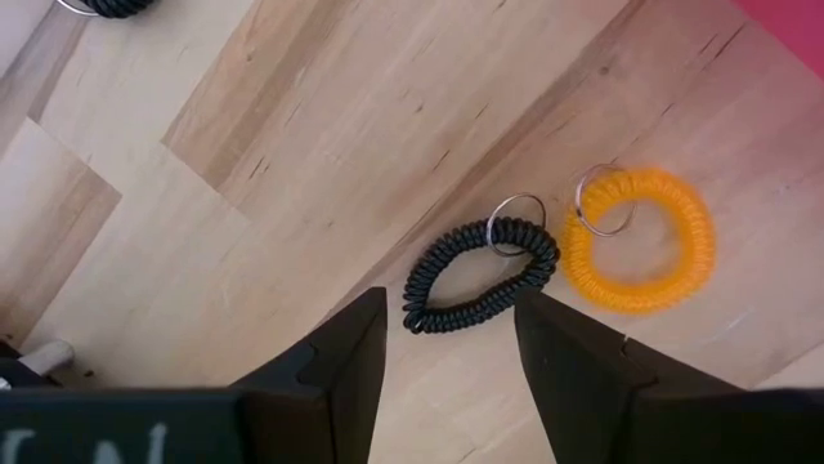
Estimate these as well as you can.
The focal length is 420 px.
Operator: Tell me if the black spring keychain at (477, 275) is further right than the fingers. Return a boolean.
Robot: true
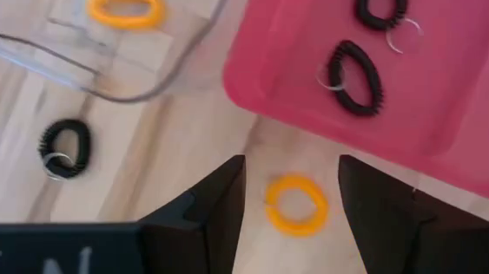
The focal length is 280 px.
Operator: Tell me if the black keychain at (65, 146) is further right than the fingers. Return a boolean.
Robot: false
